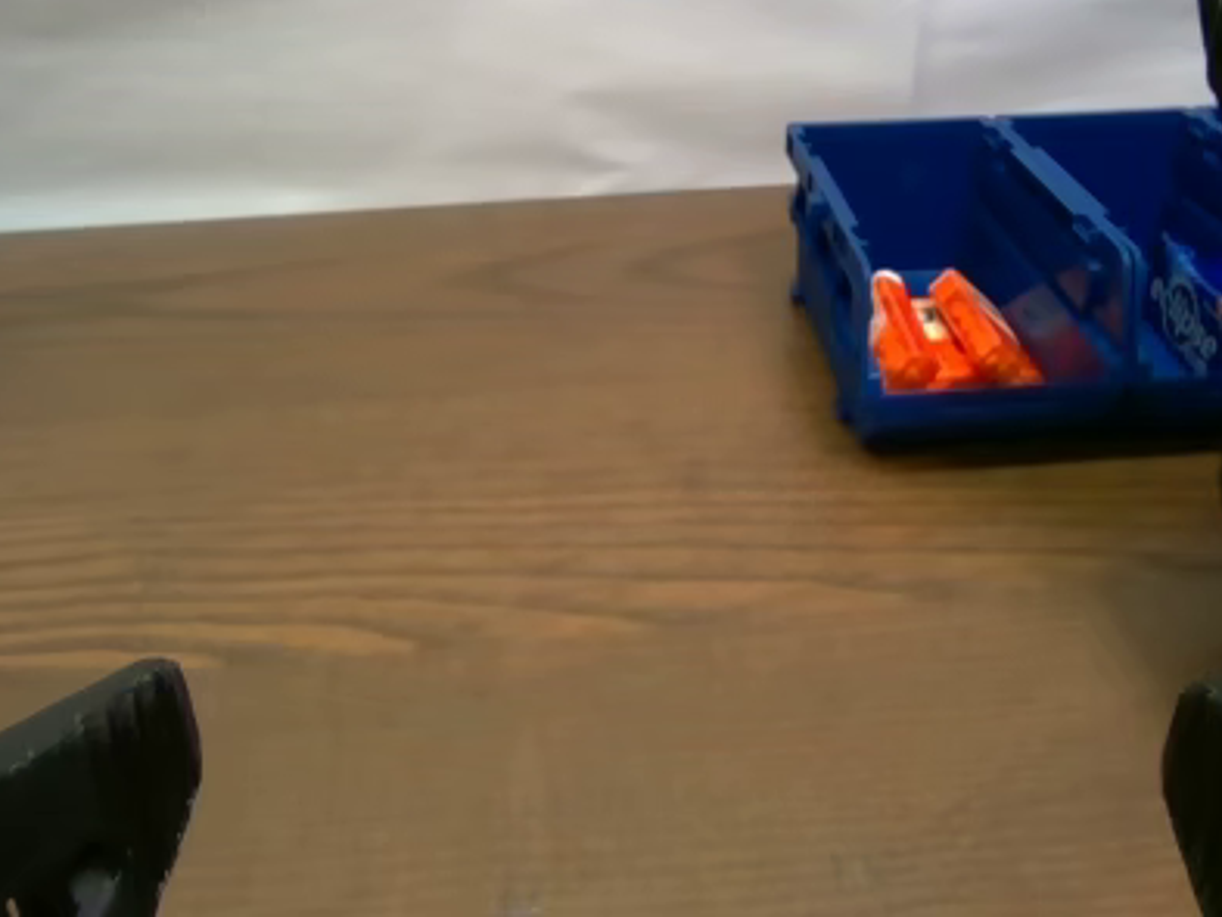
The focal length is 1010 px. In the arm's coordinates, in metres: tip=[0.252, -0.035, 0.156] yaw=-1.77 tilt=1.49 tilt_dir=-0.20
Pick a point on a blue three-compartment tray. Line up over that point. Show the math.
Blue three-compartment tray: at (1077, 206)
Spot straight below the gripper: below the picture
Offset right in the picture ≈ 0.143 m
Offset up in the picture ≈ 0.307 m
Picture right, in the arm's axes = (cos(yaw), sin(yaw)) = (cos(-1.77), sin(-1.77)) = (-0.198, -0.980)
Picture up, in the arm's axes = (-sin(yaw), cos(yaw)) = (0.980, -0.198)
Move = offset right × picture right + offset up × picture up = 0.143 × (-0.198, -0.980) + 0.307 × (0.980, -0.198) = (0.273, -0.201) m
Goal = tip + move = (0.252, -0.035) + (0.273, -0.201) = (0.525, -0.236) m
Length of the move = √(0.273² + (-0.201)²) = 0.339 m
Lined up already (within 0.02 m)? 0.339 ≥ 0.02, so no
